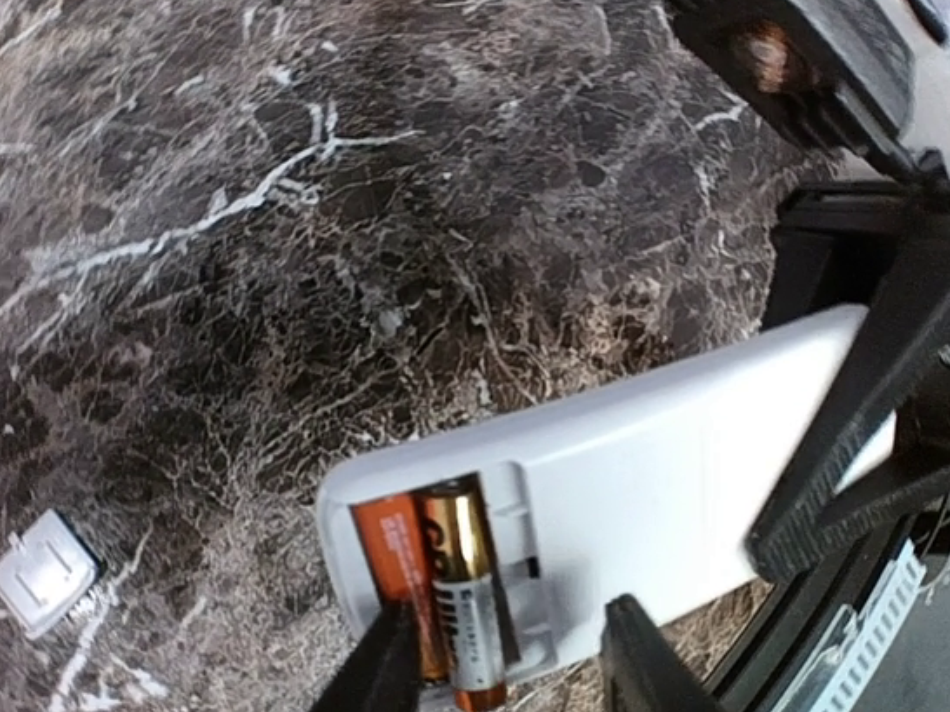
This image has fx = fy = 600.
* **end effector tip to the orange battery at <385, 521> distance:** 2.9 cm
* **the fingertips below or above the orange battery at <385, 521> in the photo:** below
